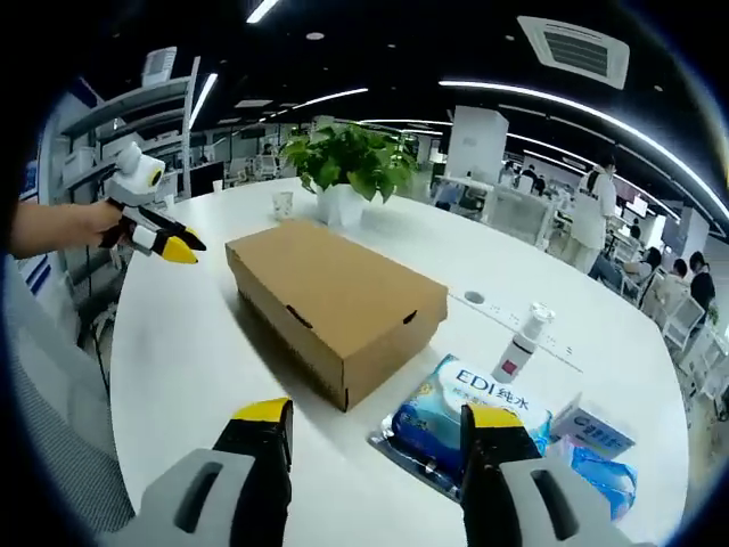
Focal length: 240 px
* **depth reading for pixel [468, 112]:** 393 cm
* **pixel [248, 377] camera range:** 23 cm
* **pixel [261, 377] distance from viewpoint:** 24 cm
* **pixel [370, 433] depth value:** 20 cm
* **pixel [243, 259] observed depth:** 28 cm
